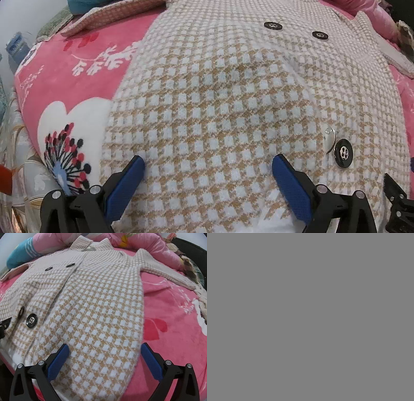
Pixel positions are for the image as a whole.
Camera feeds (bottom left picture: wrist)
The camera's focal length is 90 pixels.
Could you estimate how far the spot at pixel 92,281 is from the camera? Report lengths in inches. 6.8
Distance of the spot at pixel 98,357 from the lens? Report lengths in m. 0.098
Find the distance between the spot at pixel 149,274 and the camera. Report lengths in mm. 244
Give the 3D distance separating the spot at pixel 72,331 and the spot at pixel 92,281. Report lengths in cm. 11.1
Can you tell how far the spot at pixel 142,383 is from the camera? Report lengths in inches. 3.5
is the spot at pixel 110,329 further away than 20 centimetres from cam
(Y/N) N
